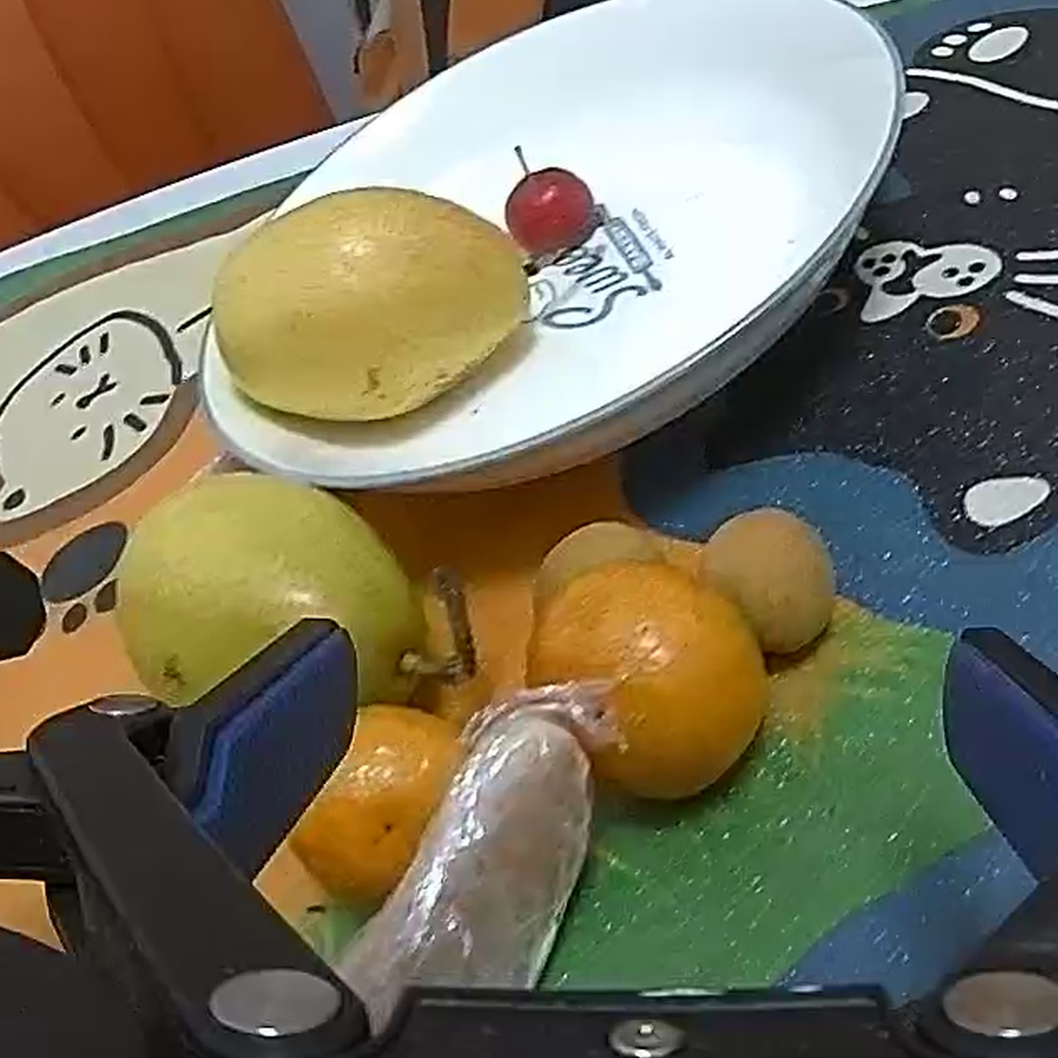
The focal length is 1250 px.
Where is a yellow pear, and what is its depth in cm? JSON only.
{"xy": [368, 305], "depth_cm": 30.6}
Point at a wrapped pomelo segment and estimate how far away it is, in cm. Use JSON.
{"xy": [485, 839], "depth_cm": 19.4}
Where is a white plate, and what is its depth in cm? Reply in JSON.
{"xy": [761, 112], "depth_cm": 36.1}
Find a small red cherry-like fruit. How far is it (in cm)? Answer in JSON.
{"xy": [552, 208], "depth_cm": 35.7}
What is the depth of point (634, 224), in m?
0.364
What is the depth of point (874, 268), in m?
0.318
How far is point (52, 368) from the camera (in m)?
0.480
